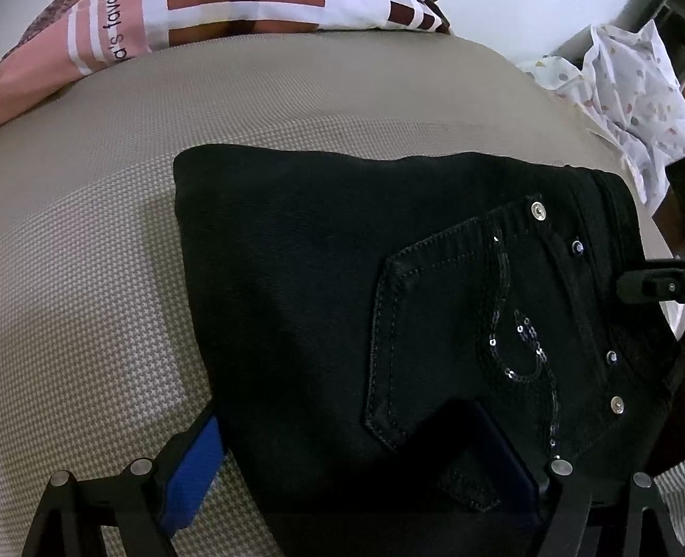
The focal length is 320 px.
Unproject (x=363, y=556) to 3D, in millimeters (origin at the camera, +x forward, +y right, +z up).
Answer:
(83, 7, -99)

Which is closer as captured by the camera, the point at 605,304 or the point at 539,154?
the point at 605,304

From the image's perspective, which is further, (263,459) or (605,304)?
(605,304)

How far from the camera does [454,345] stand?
0.121 m

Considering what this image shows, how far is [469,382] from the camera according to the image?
11.8cm

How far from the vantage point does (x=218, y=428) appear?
0.322 feet

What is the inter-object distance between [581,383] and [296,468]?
0.474 ft

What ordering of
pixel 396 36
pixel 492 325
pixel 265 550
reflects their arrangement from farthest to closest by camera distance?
1. pixel 396 36
2. pixel 492 325
3. pixel 265 550

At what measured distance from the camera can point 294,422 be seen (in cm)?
9.9

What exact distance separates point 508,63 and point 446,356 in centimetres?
64.3

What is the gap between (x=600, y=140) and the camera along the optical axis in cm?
52.3

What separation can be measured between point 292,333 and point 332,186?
0.058m

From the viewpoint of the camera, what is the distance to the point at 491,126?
0.276 meters

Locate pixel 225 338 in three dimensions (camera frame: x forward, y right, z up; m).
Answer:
(0.106, -0.041, -0.020)

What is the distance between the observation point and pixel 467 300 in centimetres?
12.8

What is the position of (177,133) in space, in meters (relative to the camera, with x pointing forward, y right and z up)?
(0.179, -0.110, 0.100)

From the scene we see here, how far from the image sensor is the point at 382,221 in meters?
0.124

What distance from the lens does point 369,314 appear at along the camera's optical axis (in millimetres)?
114

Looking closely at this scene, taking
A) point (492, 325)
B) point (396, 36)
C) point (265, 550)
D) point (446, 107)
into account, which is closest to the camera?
point (265, 550)

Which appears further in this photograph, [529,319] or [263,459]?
[529,319]

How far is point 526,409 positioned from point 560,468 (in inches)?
2.72

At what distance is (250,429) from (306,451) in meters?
0.021

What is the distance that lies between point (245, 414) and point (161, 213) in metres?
0.114
